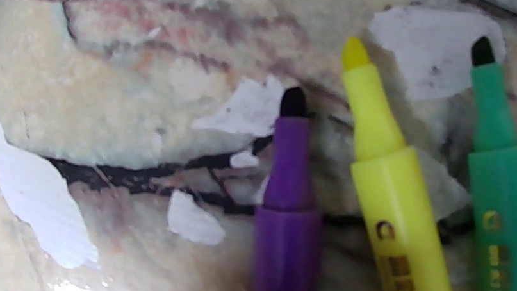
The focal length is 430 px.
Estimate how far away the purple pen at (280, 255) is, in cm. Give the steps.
Real span ≈ 1.4 cm
Edge pixels: (254, 255), (320, 257)
Span in pixels = √((320 - 254)² + (257 - 255)²) = 66 px
Depth = focal length · real span / span in pixels = 430 · 1.4 / 66 = 9.1 cm
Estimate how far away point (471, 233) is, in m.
0.097
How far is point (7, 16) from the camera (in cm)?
10.5
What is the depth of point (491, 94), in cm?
9.1
